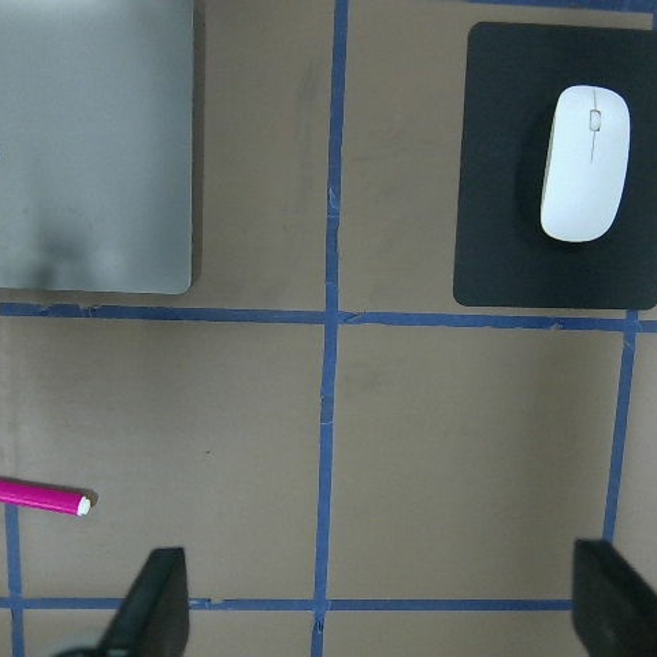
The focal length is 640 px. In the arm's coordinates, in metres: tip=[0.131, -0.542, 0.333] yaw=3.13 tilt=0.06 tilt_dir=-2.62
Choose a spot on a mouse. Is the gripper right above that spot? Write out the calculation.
Mouse: pixel (589, 147)
Where the gripper would land: (324, 368)
Offset right in the picture: about 0.190 m
Offset up in the picture: about 0.157 m
Picture right, in the arm's axes = (cos(yaw), sin(yaw)) = (cos(3.13), sin(3.13)) = (-1.000, 0.012)
Picture up, in the arm's axes = (-sin(yaw), cos(yaw)) = (-0.012, -1.000)
Move = offset right * picture right + offset up * picture up = 0.190 * (-1.000, 0.012) + 0.157 * (-0.012, -1.000) = (-0.192, -0.155) m
New position = tip + move = (0.131, -0.542) + (-0.192, -0.155) = (-0.061, -0.697) m
Distance to move = sqrt((-0.192)^2 + (-0.155)^2) = 0.247 m
Lined up (within 0.02 m)? 0.247 >= 0.02, so no
